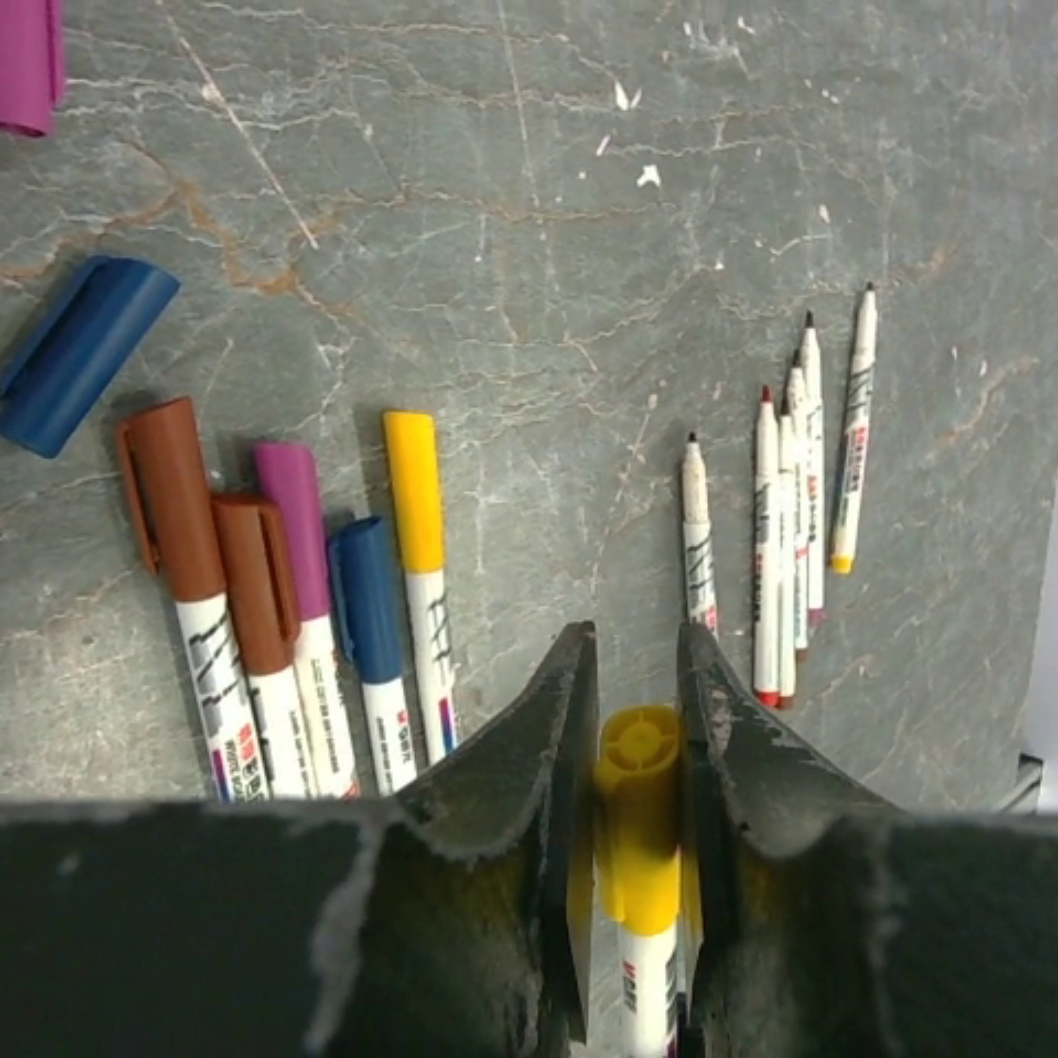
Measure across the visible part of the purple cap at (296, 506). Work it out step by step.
Physical size ≈ 4.1 cm
Edges: (279, 443), (325, 613)
Size in pixels = √((325 - 279)² + (613 - 443)²) = 176 px
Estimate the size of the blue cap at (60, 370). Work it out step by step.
Physical size ≈ 4.0 cm
Edges: (10, 439), (142, 260)
Size in pixels = √((142 - 10)² + (439 - 260)²) = 222 px
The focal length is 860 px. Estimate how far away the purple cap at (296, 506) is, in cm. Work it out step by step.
Depth = focal length × physical size / size in pixels = 860 × 4.1 / 176 = 20.0 cm
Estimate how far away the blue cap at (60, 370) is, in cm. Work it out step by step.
Depth = focal length × physical size / size in pixels = 860 × 4.0 / 222 = 15.5 cm
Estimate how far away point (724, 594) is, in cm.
34.4
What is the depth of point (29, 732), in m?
0.168
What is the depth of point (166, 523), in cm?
17.3
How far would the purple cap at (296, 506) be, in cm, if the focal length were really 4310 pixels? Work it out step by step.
Depth = focal length × physical size / size in pixels = 4310 × 4.1 / 176 = 100.4 cm
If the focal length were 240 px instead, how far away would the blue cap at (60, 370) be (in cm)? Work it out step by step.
Depth = focal length × physical size / size in pixels = 240 × 4.0 / 222 = 4.3 cm
